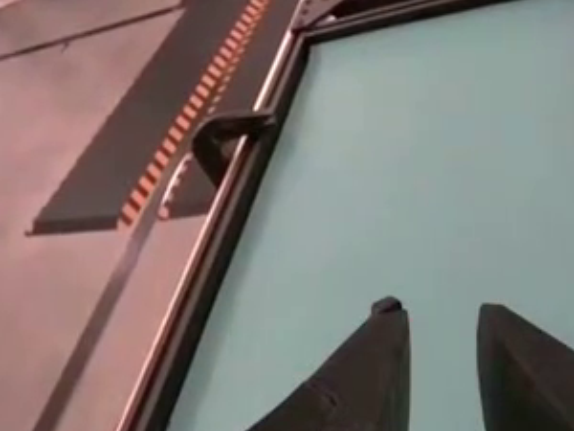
Operator: What's the range from the camera to the surface at (379, 385)?
Robot: 0.072 metres
Operator: Please tell me the depth of the surface at (381, 399) as seen from the camera.
Robot: 0.068 metres
Operator: From this vantage point, how far off is the surface at (152, 384)?
Robot: 0.441 metres
Operator: What depth would a depth sensor at the camera report for the surface at (349, 79)?
Robot: 0.614 metres
Operator: Which one's nearer, the surface at (542, 133) or the surface at (333, 43)?
Robot: the surface at (542, 133)
Operator: What's the range from the camera to the surface at (550, 311)?
Robot: 0.342 metres
Operator: I'm wondering how far the surface at (152, 384) is from the surface at (379, 385).
Robot: 0.394 metres
